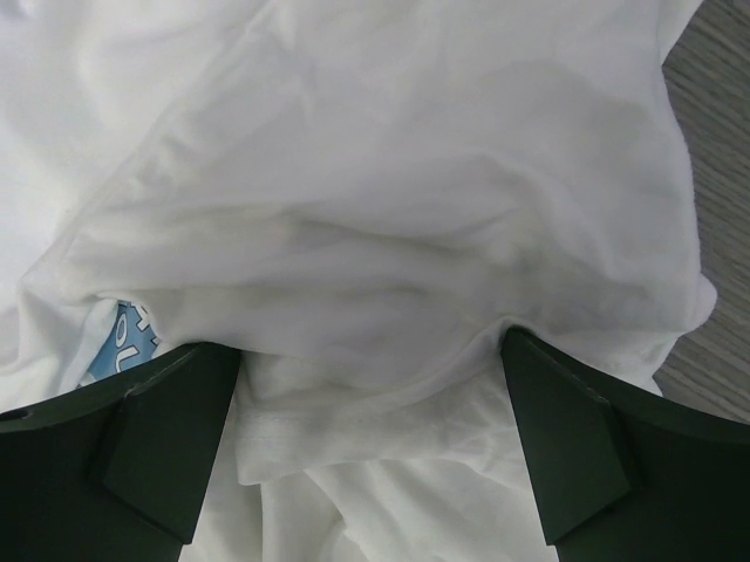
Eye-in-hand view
Robot, how far forward along the gripper's axis is the white t-shirt @ 387,176 from your fingertips, in m?
Answer: 0.019 m
State the lateral offset of the white t-shirt @ 387,176 with respect to the gripper tips. Report lengths in m.
Answer: 0.006 m right
